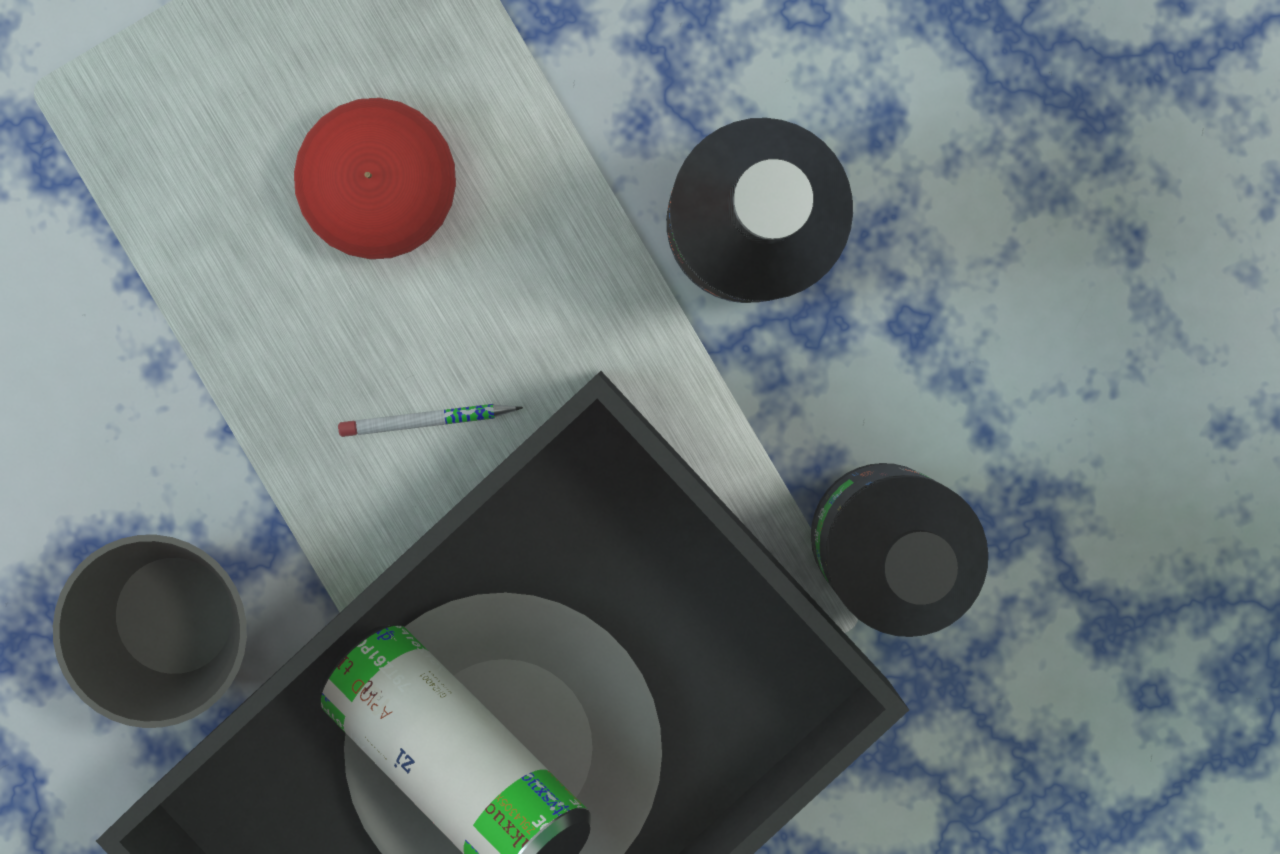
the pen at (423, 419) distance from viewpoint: 1.5m
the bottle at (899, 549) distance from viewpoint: 1.3m
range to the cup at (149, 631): 1.5m
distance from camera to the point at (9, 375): 1.5m
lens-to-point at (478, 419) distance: 1.5m
